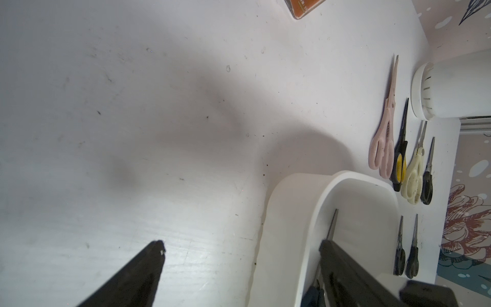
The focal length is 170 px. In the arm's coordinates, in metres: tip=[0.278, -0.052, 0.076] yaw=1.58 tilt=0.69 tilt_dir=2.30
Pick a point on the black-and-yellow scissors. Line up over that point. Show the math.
Black-and-yellow scissors: pixel (398, 175)
Where the gripper would land: (203, 209)
Error right in the image ≈ 0.380 m
Error up in the image ≈ -0.004 m
Image right, in the arm's axes = (cos(yaw), sin(yaw)) = (cos(1.58), sin(1.58)) = (-0.009, 1.000)
Image up, in the arm's axes = (-sin(yaw), cos(yaw)) = (-1.000, -0.009)
Move = error right × image right + error up × image up = 0.380 × (-0.009, 1.000) + (-0.004) × (-1.000, -0.009) = (0.001, 0.380) m
Target = tip + move = (0.278, -0.052) + (0.001, 0.380) = (0.279, 0.328) m
Length of the move = √(0.001² + 0.380²) = 0.380 m
Lined up to begin with (within 0.02 m)? 0.380 ≥ 0.02, so no
